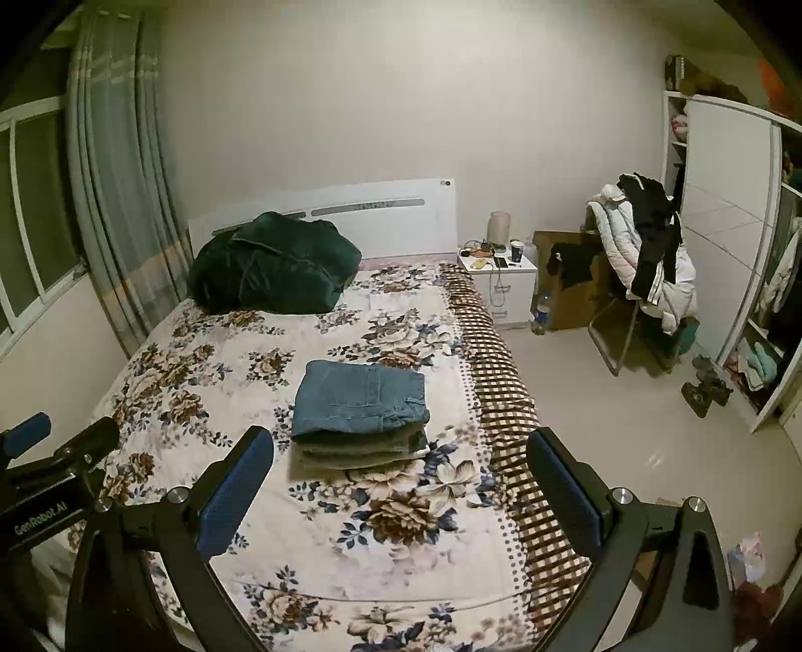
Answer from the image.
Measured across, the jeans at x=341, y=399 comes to 13.1 inches.
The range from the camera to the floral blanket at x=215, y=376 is 39.4 inches.
